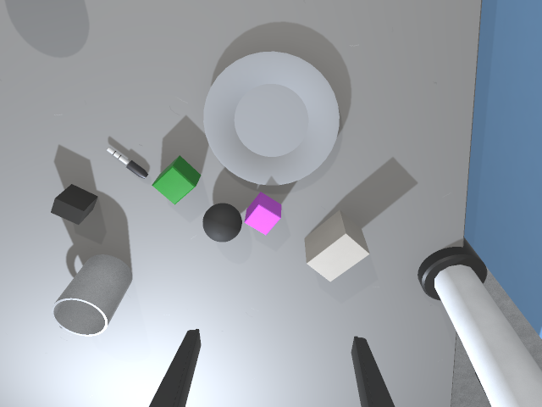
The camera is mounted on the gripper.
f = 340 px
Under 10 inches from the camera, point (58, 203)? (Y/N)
N
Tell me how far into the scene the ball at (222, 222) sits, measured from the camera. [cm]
41.7
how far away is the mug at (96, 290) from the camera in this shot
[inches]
17.9
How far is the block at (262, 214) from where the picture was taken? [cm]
42.4
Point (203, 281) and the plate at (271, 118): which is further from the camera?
point (203, 281)
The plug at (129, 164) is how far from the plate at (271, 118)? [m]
0.185
